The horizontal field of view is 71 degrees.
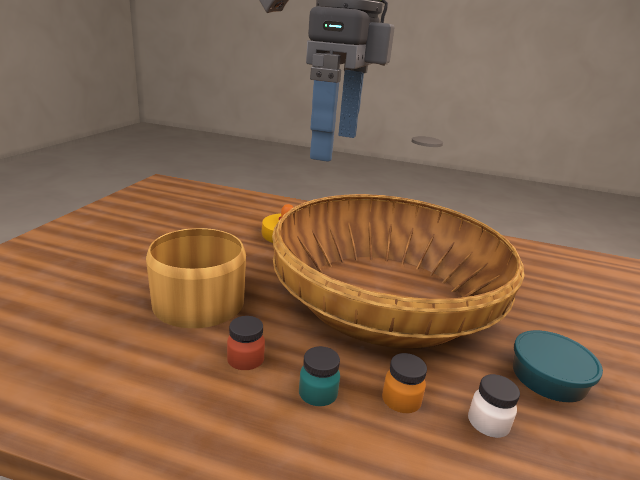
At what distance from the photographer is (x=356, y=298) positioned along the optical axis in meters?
0.650

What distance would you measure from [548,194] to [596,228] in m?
0.770

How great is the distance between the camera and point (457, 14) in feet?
13.538

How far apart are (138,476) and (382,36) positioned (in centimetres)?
52.9

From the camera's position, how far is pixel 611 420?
2.094 feet

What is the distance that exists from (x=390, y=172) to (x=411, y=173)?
21.2 cm

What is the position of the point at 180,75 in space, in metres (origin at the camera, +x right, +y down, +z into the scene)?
(-1.569, -1.850, 5.068)

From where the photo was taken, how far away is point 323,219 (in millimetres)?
1013

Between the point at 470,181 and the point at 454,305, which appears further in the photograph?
the point at 470,181

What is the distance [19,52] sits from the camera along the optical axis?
3.725 metres

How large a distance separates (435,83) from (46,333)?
435.0 cm

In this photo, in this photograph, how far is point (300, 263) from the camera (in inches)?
27.91

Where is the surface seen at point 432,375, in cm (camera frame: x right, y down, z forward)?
(17.3, 20.8, 69.1)

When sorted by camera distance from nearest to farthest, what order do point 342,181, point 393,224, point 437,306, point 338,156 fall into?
point 437,306 → point 393,224 → point 342,181 → point 338,156

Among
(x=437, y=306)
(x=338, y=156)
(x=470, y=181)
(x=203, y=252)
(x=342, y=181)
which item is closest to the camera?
(x=437, y=306)

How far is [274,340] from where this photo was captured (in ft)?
2.412

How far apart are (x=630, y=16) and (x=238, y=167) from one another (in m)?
3.588

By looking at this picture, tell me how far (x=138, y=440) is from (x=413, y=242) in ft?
2.284

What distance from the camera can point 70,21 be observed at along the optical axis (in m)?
4.157

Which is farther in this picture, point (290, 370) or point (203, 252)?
point (203, 252)

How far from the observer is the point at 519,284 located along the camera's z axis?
72.7 centimetres

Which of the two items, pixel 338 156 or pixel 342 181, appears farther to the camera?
pixel 338 156

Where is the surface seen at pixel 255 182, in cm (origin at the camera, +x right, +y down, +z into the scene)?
(-53.8, -47.9, 375.7)
